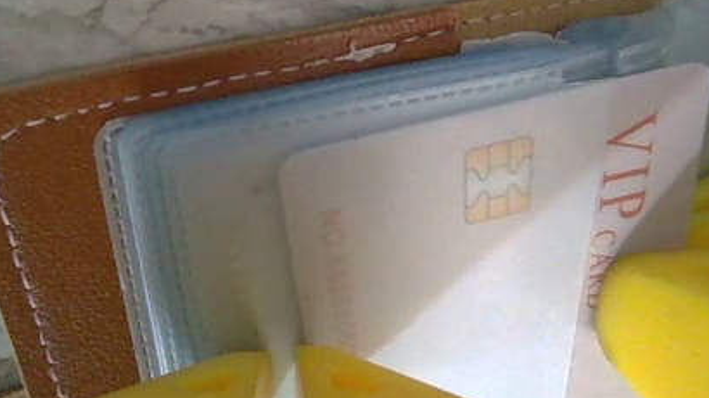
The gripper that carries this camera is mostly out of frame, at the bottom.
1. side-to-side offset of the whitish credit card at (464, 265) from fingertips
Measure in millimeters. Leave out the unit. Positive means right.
25
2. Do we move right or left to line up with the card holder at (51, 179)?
left
